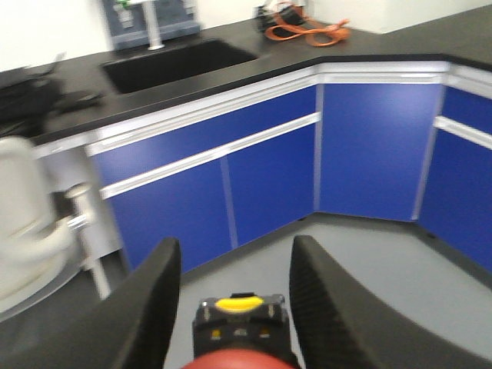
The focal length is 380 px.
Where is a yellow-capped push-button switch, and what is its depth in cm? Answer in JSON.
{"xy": [240, 304], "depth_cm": 11.5}
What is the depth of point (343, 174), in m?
1.502
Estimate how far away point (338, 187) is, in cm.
154.1
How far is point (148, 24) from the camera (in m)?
1.574
